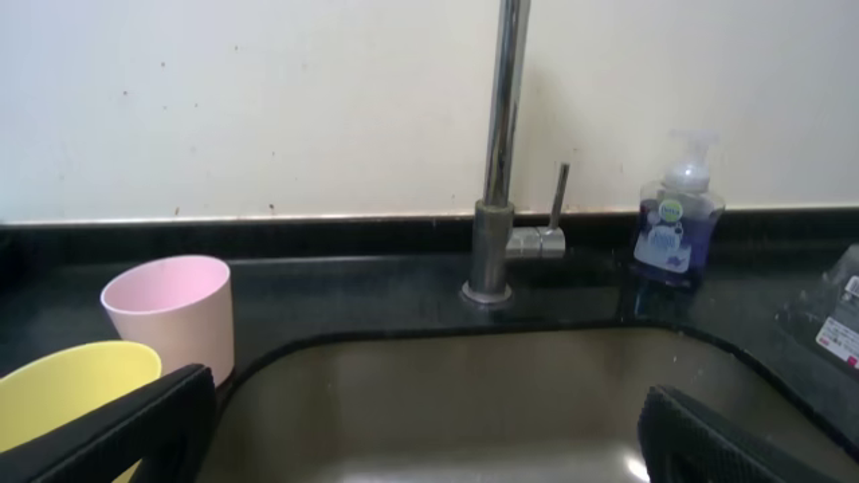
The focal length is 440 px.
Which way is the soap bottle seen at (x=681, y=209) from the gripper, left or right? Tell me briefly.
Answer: Right, that's it.
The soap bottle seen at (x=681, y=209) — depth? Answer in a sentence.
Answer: It's 45.0 cm away.
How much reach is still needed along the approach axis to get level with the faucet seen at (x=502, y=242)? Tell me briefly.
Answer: Looks like 29.0 cm.
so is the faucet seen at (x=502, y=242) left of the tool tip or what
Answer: No
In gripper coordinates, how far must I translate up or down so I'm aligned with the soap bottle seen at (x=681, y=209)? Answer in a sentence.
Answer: Shift 10.7 cm down.
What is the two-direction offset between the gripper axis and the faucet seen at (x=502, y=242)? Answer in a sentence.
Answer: You'd move 6.4 cm right and 11.7 cm down.
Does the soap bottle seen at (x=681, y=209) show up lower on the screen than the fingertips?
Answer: No.
